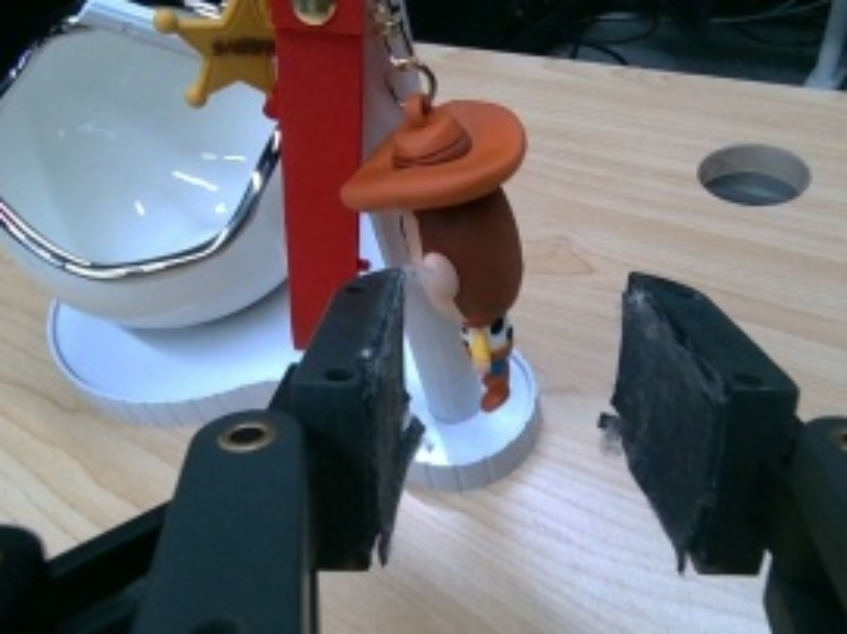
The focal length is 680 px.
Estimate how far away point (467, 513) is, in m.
0.224
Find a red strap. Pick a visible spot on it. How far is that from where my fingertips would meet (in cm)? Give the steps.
Where the fingertips would meet: at (512, 345), depth: about 11.2 cm
Red strap: at (320, 48), depth: about 12.6 cm
Ahead = object depth - fingertip depth = 12.6 - 11.2 = 1.4 cm
Right of the fingertips: about -3.4 cm
Down from the fingertips: about -5.4 cm
Straight-line distance = sqrt(ahead^2 + right^2 + down^2) = sqrt(1.4^2 + (-3.4)^2 + (-5.4)^2) = 6.5 cm
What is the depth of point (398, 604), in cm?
20.6
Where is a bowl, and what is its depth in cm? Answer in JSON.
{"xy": [129, 192], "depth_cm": 30.3}
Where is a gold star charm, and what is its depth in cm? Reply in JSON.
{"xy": [232, 39], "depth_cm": 12.9}
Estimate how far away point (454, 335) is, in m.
0.204
